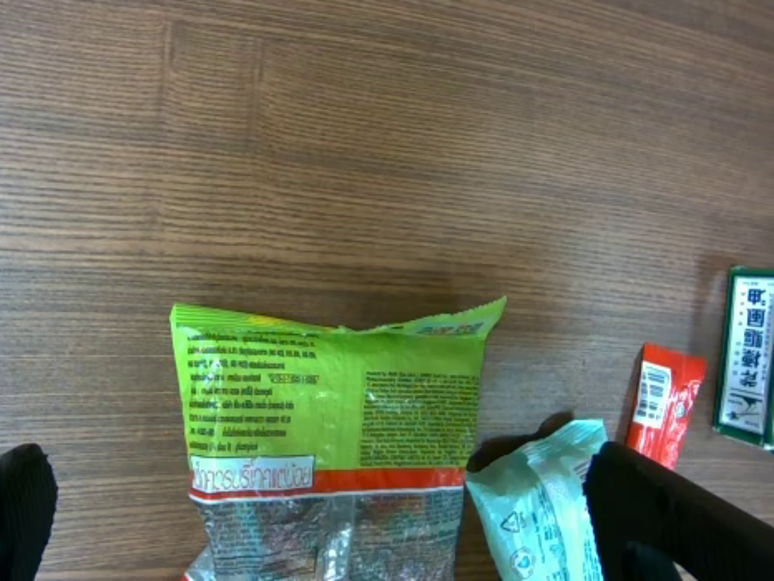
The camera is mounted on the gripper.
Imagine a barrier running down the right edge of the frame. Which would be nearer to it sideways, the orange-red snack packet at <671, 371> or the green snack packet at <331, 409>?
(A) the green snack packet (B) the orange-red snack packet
B
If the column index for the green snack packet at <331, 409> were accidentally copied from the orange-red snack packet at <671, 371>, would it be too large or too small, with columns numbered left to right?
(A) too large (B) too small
A
